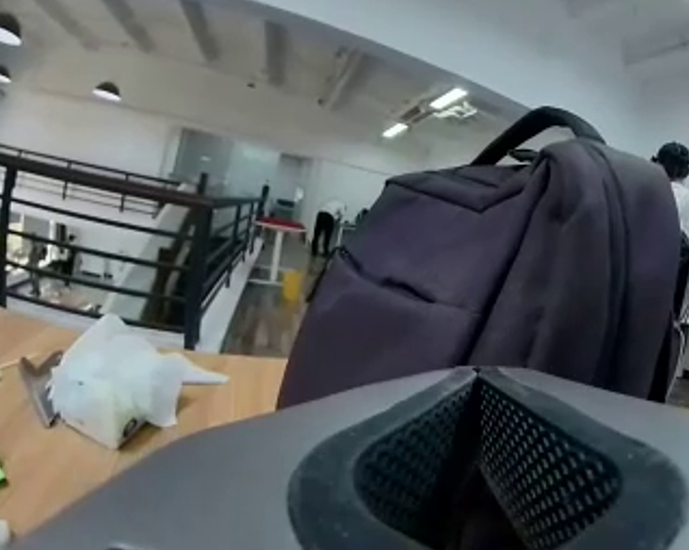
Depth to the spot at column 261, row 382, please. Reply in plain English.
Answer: That's 631 mm.
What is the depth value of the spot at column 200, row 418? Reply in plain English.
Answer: Approximately 506 mm.
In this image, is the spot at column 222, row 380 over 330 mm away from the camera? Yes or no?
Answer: yes
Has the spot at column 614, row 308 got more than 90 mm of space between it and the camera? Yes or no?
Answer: yes
